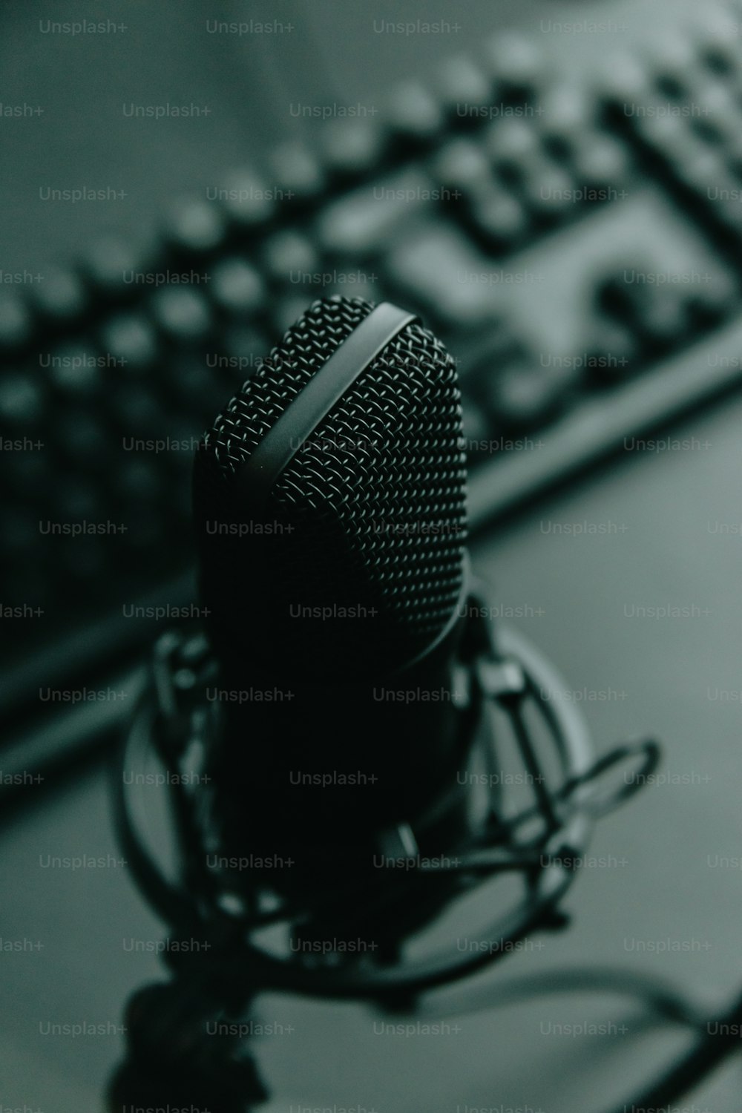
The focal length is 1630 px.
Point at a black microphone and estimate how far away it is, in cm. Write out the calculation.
Position in the image: (336, 591)
Endpoints: (332, 867), (340, 297)
Apparent span = √((340 − 332)² + (867 − 297)²) = 570 px
Actual span ≈ 11.6 cm
Distance from the camera = focal length × actual span ÷ apparent span = 1630 × 11.6 ÷ 570 = 33.2 cm
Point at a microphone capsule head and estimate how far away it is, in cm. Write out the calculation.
Position in the image: (337, 507)
Endpoints: (304, 678), (370, 304)
Apparent span = √((370 − 304)² + (678 − 304)²) = 380 px
Actual span ≈ 7.5 cm
Distance from the camera = focal length × actual span ÷ apparent span = 1630 × 7.5 ÷ 380 = 32.2 cm
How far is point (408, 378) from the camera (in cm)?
32.2
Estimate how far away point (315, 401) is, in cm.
31.5
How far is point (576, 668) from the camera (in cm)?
47.0
